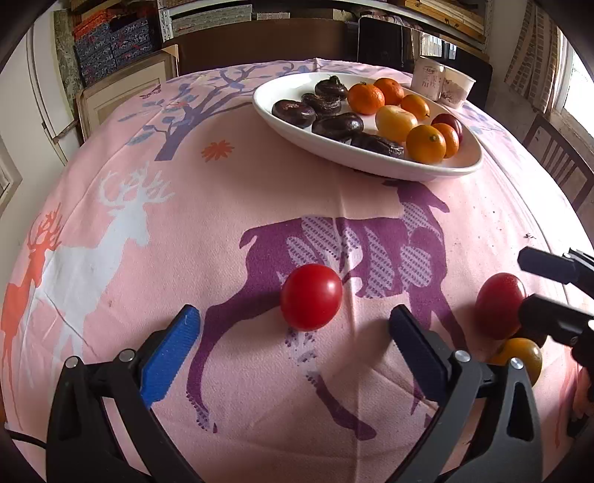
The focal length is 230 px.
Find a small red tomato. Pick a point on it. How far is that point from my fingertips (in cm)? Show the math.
Where the fingertips would meet: pixel (293, 304), depth ≈ 13.1 cm
Small red tomato: pixel (311, 297), depth ≈ 9.3 cm
Ahead = object depth - fingertip depth = 9.3 - 13.1 = -3.8 cm
Right of the fingertips ≈ 0.7 cm
Down from the fingertips ≈ -1.3 cm
Total distance = √(ahead² + right² + down²) = √((-3.8)² + 0.7² + (-1.3)²) = 4.1 cm
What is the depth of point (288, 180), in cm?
16.8
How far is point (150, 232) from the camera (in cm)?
14.1
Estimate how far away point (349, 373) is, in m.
0.10
